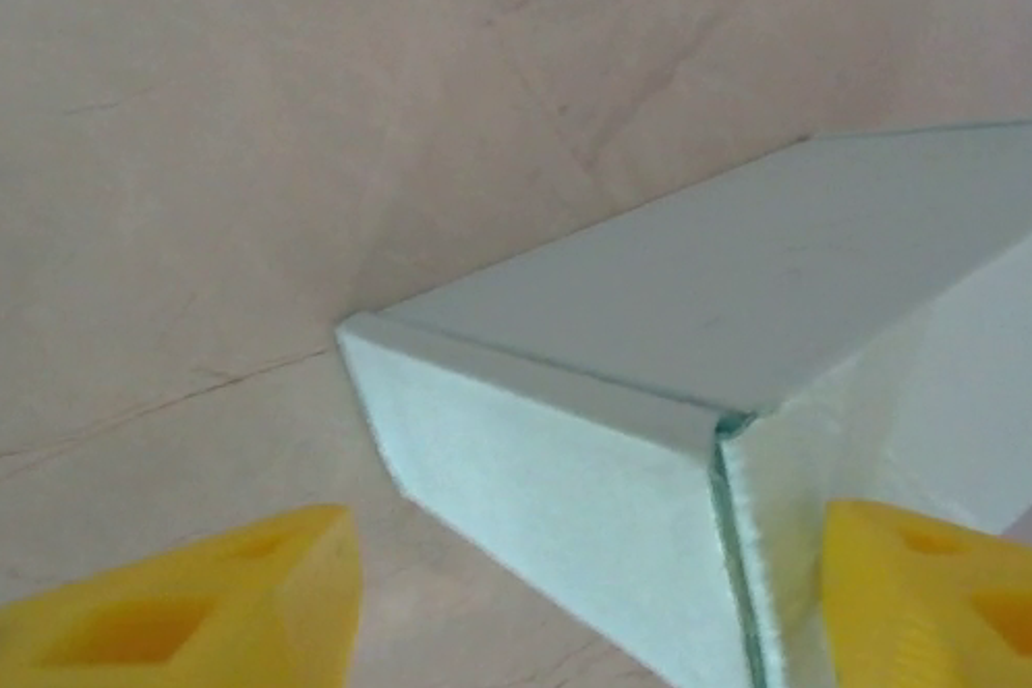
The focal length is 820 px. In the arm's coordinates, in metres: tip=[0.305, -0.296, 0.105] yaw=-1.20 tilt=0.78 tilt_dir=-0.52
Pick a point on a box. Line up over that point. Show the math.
Box: at (800, 278)
Where the gripper would land: (317, 420)
Gap right in the image ≈ 0.045 m
Gap up in the image ≈ 0.030 m
Image right, in the arm's axes = (cos(yaw), sin(yaw)) = (cos(-1.20), sin(-1.20)) = (0.362, -0.932)
Image up, in the arm's axes = (-sin(yaw), cos(yaw)) = (0.932, 0.362)
Move = gap right × image right + gap up × image up = 0.045 × (0.362, -0.932) + 0.030 × (0.932, 0.362) = (0.044, -0.031) m
New position = tip + move = (0.305, -0.296) + (0.044, -0.031) = (0.349, -0.327) m
Length of the move = √(0.044² + (-0.031)²) = 0.054 m
Lined up to begin with (within 0.02 m)? 0.054 ≥ 0.02, so no
